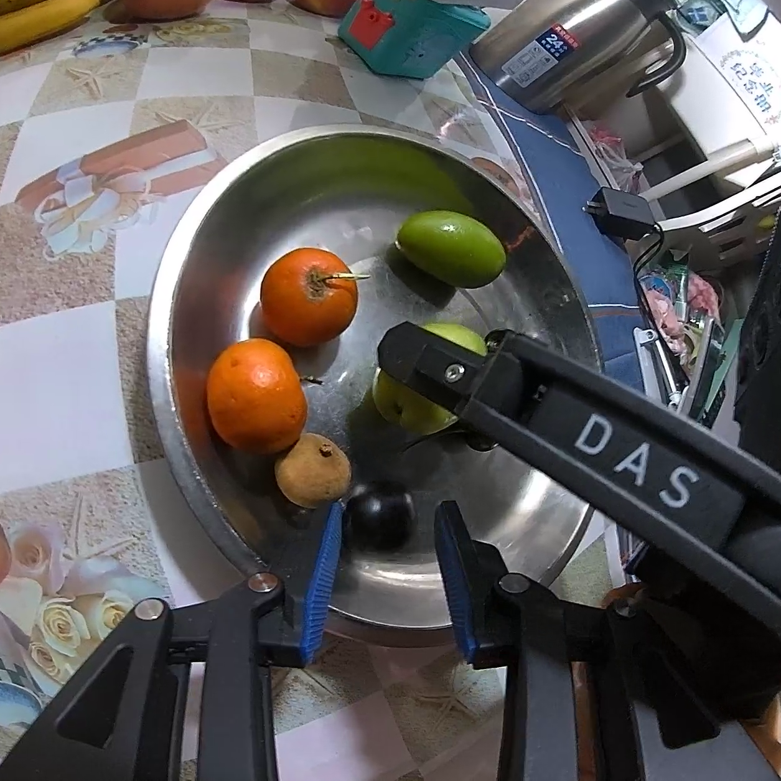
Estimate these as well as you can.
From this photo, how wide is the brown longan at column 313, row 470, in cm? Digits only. 2.3
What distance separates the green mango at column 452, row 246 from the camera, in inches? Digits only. 6.4
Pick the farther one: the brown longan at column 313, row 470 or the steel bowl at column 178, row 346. brown longan
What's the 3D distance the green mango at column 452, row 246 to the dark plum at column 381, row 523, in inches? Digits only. 4.9
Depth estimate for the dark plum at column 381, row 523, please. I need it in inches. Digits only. 4.7
